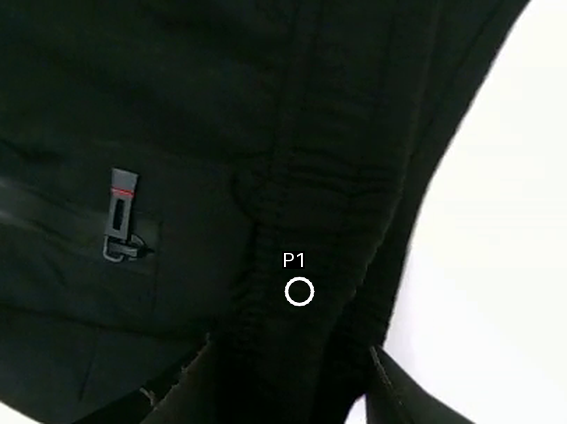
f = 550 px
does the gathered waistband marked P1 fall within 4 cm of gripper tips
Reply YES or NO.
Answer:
YES
